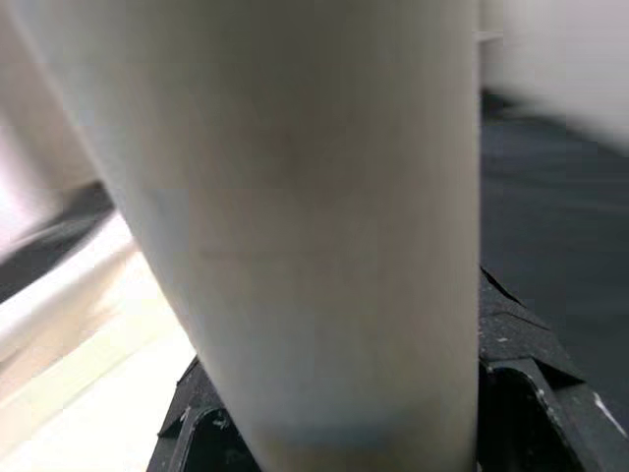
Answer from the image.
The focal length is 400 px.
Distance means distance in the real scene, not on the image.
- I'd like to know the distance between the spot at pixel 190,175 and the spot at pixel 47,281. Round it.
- 33 cm
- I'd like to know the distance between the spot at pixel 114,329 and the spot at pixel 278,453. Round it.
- 26 cm
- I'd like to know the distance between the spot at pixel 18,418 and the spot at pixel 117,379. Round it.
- 5 cm
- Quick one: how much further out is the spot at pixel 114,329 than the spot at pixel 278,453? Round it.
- 22 cm
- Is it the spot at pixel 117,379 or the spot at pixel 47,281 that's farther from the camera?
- The spot at pixel 47,281
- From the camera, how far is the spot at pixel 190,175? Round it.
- 4 cm
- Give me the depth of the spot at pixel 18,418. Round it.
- 23 cm
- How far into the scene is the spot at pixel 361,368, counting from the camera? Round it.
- 6 cm
